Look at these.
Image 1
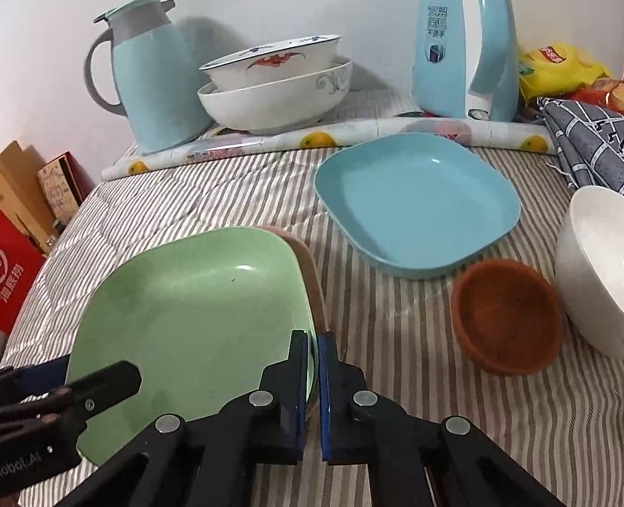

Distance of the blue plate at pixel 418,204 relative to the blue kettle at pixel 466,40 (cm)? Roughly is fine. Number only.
20
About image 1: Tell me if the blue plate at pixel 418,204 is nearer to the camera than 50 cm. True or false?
true
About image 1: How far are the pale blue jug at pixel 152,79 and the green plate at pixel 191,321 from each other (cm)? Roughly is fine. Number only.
34
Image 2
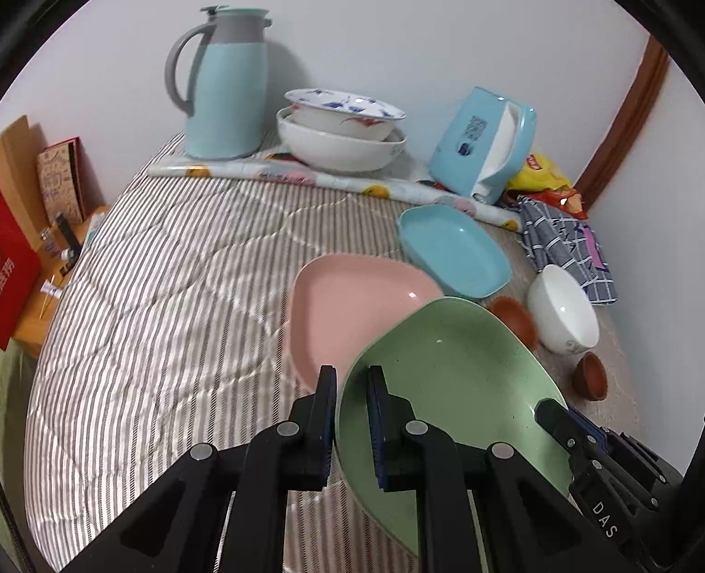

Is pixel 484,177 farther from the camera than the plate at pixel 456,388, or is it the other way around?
pixel 484,177
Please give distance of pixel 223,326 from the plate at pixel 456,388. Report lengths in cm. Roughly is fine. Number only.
18
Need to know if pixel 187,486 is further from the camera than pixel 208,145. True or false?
false
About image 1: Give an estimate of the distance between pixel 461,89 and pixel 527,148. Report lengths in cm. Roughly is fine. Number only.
10
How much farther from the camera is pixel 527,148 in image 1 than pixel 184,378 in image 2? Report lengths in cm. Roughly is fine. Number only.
7
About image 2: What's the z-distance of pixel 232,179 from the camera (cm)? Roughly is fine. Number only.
34
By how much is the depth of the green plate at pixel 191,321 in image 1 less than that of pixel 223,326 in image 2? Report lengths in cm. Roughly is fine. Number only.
5
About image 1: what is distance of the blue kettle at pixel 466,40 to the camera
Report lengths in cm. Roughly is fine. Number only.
22
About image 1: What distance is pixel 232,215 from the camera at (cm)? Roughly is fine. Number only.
26
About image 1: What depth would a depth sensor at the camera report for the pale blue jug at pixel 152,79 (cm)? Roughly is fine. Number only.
31
